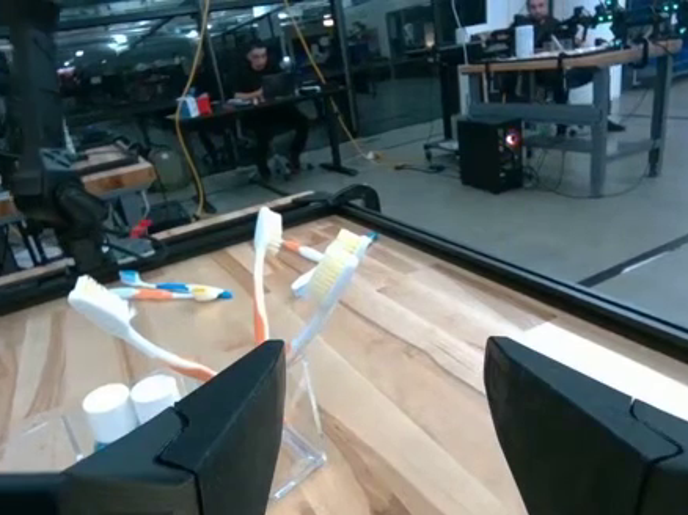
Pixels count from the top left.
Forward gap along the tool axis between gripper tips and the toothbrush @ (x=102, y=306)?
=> 11.0 cm
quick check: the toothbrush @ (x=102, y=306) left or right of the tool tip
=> Left
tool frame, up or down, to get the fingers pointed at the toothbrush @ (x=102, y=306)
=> Down
